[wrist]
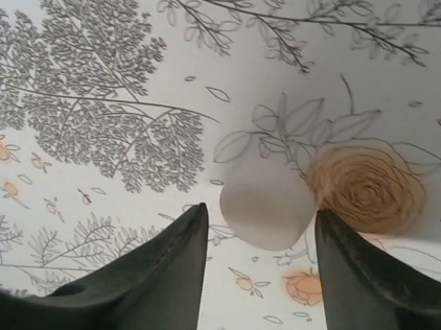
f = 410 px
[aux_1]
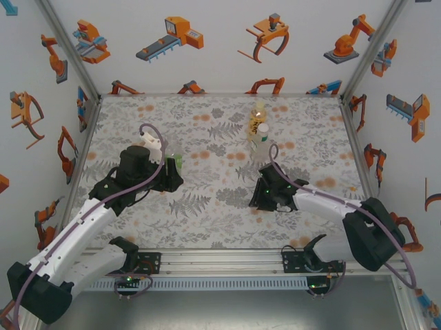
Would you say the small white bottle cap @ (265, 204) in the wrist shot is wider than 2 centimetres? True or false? True.
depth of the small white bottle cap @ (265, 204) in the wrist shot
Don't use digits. Fourteen centimetres.
